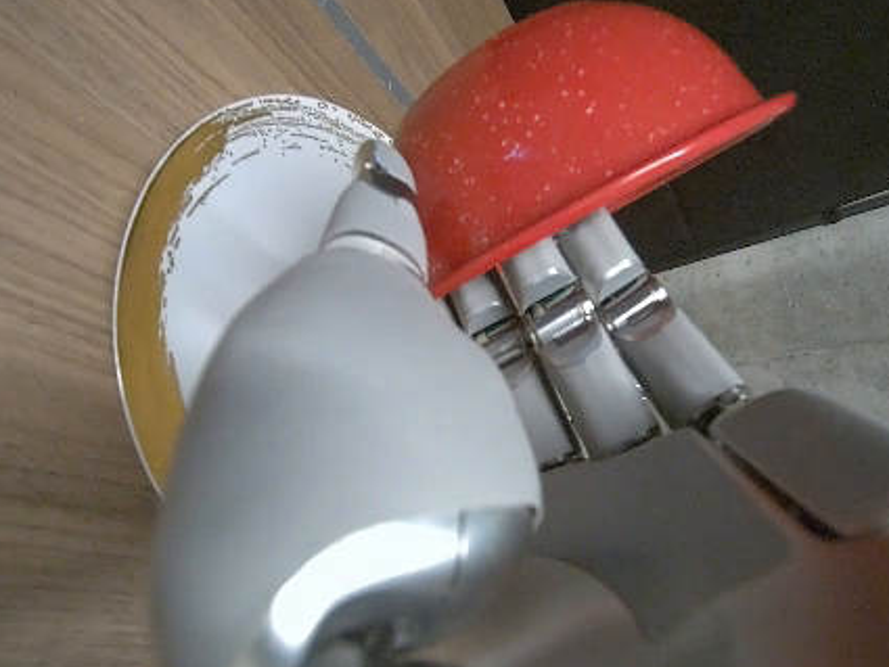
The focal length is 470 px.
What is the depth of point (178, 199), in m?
0.194
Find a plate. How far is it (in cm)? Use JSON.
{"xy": [247, 178], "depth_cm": 22.4}
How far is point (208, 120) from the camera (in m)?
0.202
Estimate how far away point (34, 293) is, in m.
0.158
